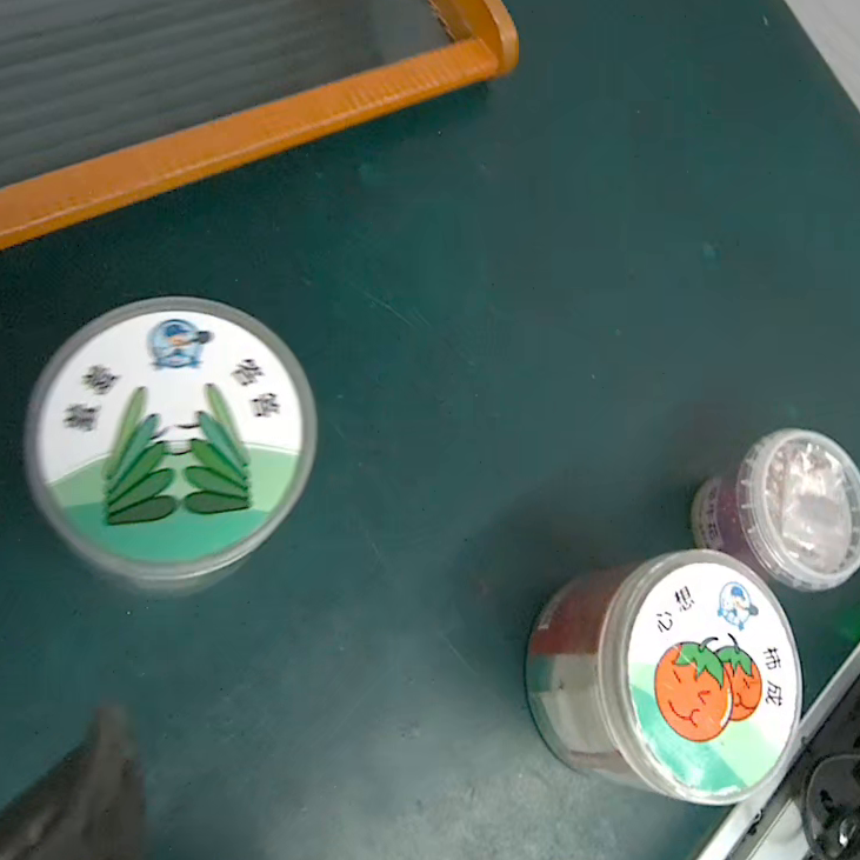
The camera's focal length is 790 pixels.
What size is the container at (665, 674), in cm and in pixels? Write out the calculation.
True size ~ 11.2 cm
Edge pixels: (530, 706), (797, 662)
Apparent size = sqrt((797 - 530)**2 + (706 - 662)**2) = 271 px
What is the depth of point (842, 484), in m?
0.386
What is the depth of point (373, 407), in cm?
36.7
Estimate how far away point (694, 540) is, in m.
0.415
